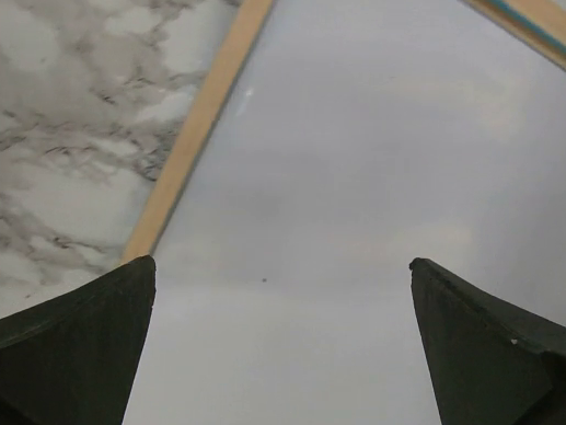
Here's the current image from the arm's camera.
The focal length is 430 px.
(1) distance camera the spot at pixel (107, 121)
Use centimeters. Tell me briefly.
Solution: The spot at pixel (107, 121) is at a depth of 25.4 centimeters.
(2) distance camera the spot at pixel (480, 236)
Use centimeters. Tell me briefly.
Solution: The spot at pixel (480, 236) is at a depth of 28.4 centimeters.
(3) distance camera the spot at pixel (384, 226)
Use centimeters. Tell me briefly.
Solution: The spot at pixel (384, 226) is at a depth of 28.0 centimeters.
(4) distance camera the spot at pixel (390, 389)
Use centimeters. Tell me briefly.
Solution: The spot at pixel (390, 389) is at a depth of 31.4 centimeters.
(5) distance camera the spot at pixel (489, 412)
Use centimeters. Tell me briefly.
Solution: The spot at pixel (489, 412) is at a depth of 8.7 centimeters.
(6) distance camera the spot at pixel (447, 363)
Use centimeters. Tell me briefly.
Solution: The spot at pixel (447, 363) is at a depth of 11.2 centimeters.
